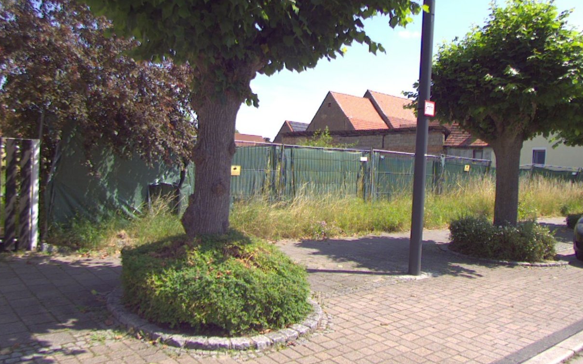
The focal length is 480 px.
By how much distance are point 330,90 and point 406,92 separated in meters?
47.1

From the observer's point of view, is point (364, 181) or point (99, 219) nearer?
point (99, 219)

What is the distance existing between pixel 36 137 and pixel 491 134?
26.0 feet

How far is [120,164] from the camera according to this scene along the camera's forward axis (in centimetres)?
824

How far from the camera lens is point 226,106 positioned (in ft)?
15.9

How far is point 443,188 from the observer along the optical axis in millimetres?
16355

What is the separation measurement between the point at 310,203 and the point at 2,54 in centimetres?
642

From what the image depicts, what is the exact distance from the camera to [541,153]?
31.1m

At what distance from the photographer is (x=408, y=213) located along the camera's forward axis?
12170 millimetres

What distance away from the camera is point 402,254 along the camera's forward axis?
27.7 feet

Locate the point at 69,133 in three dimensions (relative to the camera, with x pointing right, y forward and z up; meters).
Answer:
(-3.45, 7.26, 0.72)

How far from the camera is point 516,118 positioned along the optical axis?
28.6 feet

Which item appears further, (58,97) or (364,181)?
(364,181)

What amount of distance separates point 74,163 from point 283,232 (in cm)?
417

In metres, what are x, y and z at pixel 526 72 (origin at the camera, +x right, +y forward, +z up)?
(3.89, 8.04, 1.73)

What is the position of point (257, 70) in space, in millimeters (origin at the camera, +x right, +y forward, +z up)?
(-367, 5117, 1154)

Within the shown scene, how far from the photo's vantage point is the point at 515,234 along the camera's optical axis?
27.8 feet

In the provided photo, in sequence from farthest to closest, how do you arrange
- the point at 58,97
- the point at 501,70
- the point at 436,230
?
1. the point at 436,230
2. the point at 501,70
3. the point at 58,97

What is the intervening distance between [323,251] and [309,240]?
3.72ft

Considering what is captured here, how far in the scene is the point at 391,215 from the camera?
1176 centimetres

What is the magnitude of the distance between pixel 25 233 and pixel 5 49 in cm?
277

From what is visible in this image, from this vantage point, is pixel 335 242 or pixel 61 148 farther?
pixel 335 242

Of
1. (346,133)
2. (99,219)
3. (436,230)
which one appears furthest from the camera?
(346,133)
